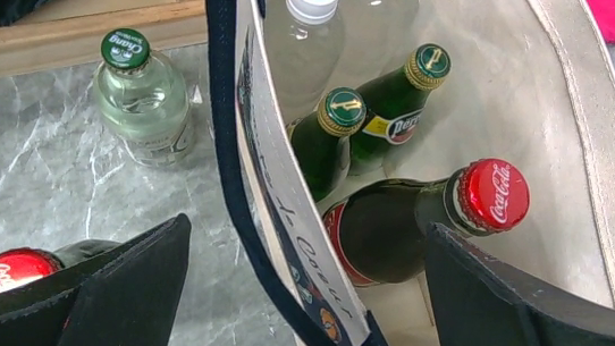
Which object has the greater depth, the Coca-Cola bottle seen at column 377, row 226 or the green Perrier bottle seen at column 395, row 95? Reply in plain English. Between the Coca-Cola bottle seen at column 377, row 226 and the green Perrier bottle seen at column 395, row 95, the greater distance from the camera belongs to the green Perrier bottle.
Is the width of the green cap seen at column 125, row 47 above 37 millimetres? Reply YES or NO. NO.
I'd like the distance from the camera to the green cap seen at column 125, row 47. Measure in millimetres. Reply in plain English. The camera depth at the green cap seen at column 125, row 47 is 261 millimetres.
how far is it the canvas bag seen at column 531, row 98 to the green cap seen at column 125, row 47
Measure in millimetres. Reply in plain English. The distance from the canvas bag seen at column 531, row 98 to the green cap seen at column 125, row 47 is 252 millimetres.
